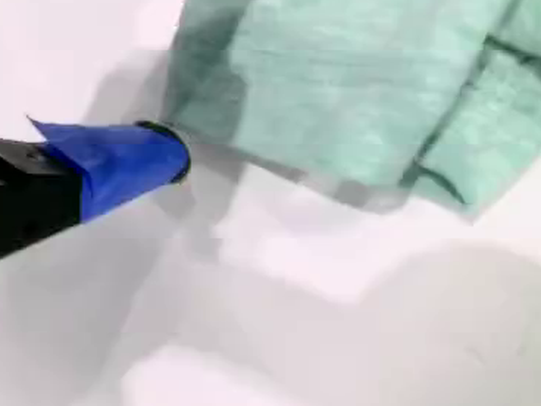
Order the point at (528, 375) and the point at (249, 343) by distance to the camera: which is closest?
The point at (528, 375)
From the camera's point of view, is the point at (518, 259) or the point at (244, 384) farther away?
The point at (244, 384)
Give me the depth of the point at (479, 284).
About 95 mm
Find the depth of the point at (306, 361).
About 109 mm
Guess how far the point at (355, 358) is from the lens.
About 105 mm
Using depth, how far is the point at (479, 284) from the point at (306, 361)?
About 33 mm
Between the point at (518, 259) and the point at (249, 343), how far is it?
About 49 mm
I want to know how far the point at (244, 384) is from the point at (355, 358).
About 23 mm
